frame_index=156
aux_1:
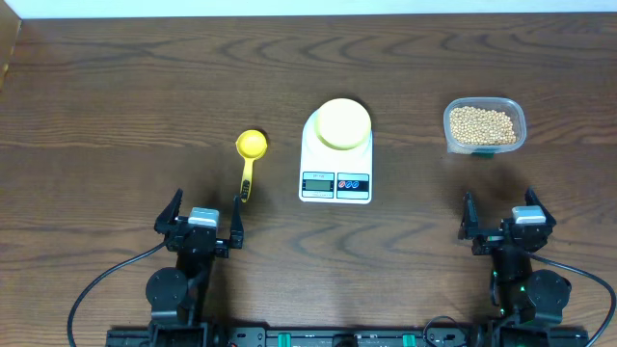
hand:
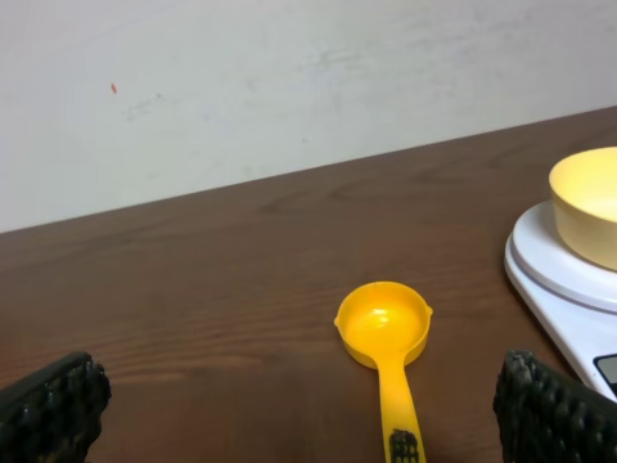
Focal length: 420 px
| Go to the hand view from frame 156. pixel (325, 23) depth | 52.0 cm. |
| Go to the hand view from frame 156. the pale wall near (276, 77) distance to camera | 54.8 cm. |
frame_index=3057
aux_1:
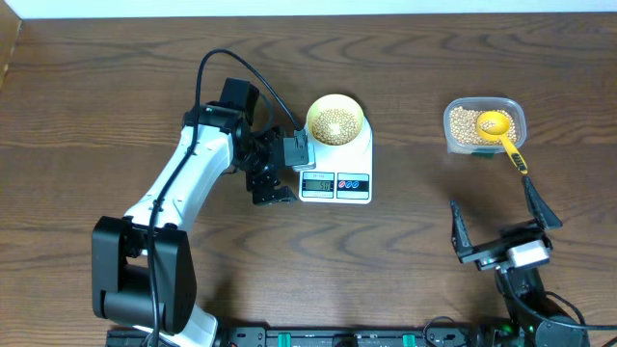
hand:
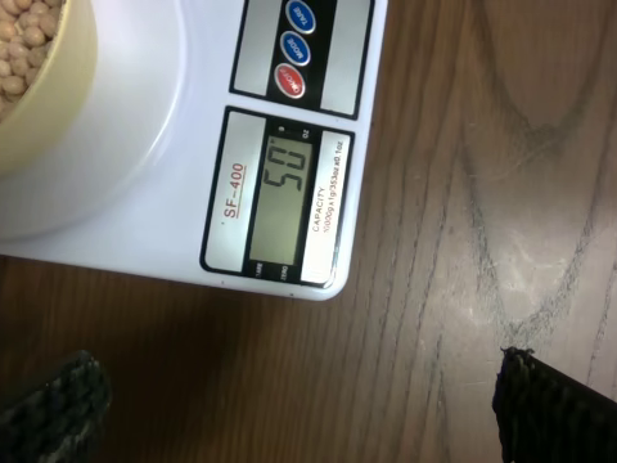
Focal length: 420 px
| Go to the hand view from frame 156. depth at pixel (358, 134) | 59.7 cm. |
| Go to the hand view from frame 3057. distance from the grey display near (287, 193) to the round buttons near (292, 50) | 6.2 cm. |
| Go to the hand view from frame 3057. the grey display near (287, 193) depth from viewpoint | 17.5 cm. |
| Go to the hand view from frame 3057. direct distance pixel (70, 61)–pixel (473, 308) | 18.9 cm. |
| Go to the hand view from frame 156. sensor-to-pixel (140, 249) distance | 50.0 cm. |
